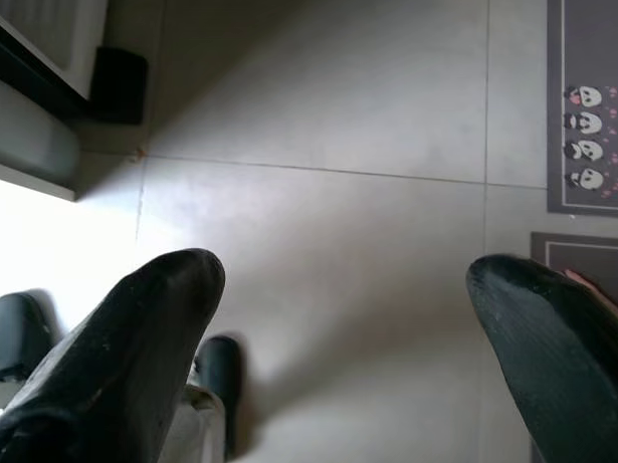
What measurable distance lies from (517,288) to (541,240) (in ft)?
2.345

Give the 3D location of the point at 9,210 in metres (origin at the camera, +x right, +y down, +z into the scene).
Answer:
(-0.476, -0.034, 0.637)

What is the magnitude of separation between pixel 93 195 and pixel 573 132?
0.834 m

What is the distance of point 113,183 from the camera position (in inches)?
25.55

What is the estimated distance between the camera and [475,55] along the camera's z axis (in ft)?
2.350

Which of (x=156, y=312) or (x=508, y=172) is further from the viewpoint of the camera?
(x=508, y=172)

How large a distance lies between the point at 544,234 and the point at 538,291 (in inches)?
28.46

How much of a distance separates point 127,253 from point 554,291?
66.2 centimetres

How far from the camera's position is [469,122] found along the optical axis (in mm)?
701

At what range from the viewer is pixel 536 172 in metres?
0.702

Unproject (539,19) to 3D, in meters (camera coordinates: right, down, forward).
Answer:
(0.425, -0.392, 0.730)

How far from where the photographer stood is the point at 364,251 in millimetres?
665

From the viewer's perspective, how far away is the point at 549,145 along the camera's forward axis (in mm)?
709

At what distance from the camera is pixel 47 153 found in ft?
1.830

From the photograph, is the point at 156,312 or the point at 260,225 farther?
the point at 260,225

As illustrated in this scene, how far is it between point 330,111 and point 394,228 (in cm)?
22.7

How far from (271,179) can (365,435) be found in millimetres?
441

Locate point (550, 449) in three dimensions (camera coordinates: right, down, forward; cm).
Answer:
(4.4, 4.0, 7.3)

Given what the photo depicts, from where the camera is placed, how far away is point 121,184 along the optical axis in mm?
650

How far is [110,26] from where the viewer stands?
0.663 metres
